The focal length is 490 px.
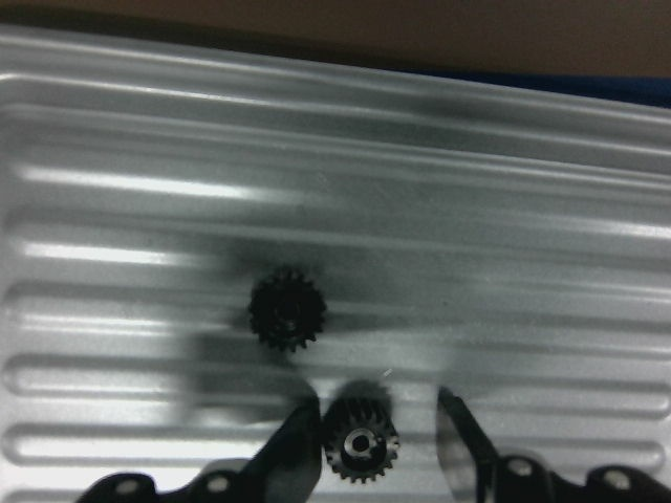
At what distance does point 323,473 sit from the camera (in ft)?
0.37

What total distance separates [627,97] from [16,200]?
0.590 feet

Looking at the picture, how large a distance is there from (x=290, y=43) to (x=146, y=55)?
1.52 inches

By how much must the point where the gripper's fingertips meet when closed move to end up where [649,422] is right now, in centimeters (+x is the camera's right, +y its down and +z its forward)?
(9.2, 0.0, 0.2)

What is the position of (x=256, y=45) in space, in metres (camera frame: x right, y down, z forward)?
(-0.022, -0.057, 0.135)

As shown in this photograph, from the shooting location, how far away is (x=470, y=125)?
0.467ft

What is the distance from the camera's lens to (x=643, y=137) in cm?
14.8

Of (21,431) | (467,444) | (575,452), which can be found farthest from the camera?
(575,452)

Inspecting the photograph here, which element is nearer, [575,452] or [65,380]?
[65,380]

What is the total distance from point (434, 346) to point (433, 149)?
59 millimetres

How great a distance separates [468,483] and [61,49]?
14.4 centimetres

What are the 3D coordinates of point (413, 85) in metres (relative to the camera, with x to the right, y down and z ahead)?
(0.021, -0.047, 0.138)

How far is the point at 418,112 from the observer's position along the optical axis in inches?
5.49

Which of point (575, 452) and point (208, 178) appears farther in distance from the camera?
point (575, 452)

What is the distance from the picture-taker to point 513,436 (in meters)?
0.16

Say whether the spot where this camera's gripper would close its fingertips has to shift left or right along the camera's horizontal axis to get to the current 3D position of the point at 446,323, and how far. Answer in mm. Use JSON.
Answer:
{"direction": "right", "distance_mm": 21}

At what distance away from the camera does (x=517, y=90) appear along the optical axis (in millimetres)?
143

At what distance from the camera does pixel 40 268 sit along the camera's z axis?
132 millimetres

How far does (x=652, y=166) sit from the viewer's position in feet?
0.50

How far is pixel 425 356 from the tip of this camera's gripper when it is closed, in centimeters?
3.2

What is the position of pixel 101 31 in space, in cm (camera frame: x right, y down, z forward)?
(-6.3, -5.8, 12.9)

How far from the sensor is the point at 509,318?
15.1 cm

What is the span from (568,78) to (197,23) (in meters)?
0.11

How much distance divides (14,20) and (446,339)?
0.15 meters

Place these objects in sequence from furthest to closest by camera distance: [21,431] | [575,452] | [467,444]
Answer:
1. [575,452]
2. [21,431]
3. [467,444]
